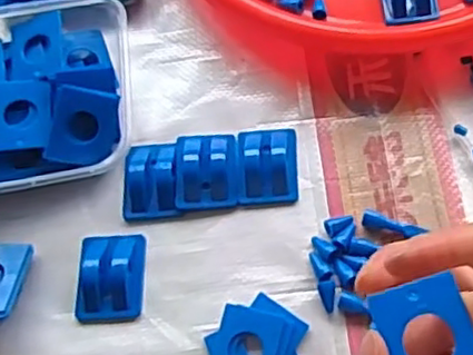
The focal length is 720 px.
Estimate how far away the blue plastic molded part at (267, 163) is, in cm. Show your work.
Endpoints: (267, 130), (267, 206)
Real span ≈ 4.3 cm
Span in the image = 206 - 130 = 76 px
Distance from the camera = focal length × real span / span in the image = 720 × 4.3 / 76 = 40.7 cm
